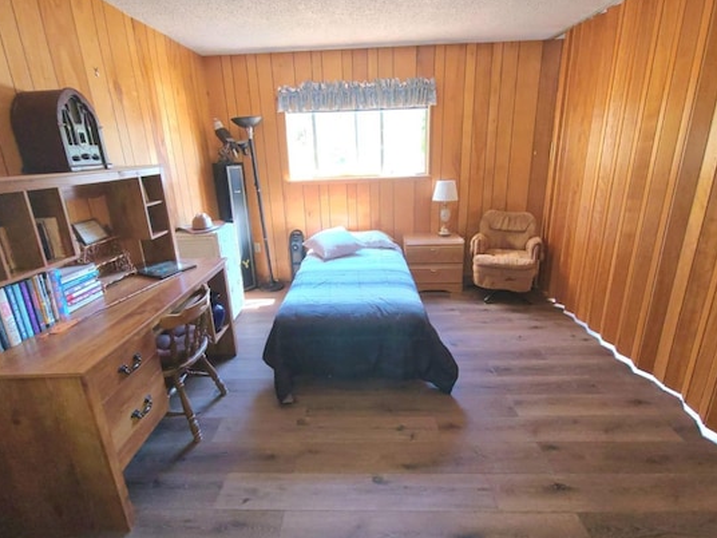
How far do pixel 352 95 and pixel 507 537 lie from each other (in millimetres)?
3510

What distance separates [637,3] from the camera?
212 cm

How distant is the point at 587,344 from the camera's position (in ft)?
8.82

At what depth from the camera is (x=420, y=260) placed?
3.57 metres

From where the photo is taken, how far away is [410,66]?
3.28 meters

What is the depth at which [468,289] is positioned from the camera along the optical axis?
3.73 m

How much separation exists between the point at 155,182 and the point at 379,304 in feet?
5.45

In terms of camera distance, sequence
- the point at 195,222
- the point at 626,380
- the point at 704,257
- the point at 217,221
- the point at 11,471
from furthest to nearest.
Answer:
the point at 217,221
the point at 195,222
the point at 626,380
the point at 704,257
the point at 11,471

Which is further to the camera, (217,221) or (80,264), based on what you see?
(217,221)

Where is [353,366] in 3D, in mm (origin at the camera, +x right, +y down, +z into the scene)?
(-32, 616, 2213)

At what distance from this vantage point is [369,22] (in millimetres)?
2547

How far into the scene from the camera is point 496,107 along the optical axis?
3.38 m

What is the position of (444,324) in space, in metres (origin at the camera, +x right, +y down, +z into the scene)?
(0.76, 0.48, 3.03)

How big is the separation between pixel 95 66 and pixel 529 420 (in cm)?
334

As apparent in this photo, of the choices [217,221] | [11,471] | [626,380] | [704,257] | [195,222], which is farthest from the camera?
[217,221]

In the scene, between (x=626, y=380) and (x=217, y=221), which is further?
(x=217, y=221)

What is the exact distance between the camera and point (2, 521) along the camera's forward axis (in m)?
1.44

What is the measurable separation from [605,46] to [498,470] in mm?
2996

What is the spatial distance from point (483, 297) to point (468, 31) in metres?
2.50

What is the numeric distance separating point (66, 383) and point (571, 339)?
3.17m

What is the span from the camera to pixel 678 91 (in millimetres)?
1872

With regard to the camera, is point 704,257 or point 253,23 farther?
point 253,23

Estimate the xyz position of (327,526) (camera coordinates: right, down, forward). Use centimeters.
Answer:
(-13, 106, 147)
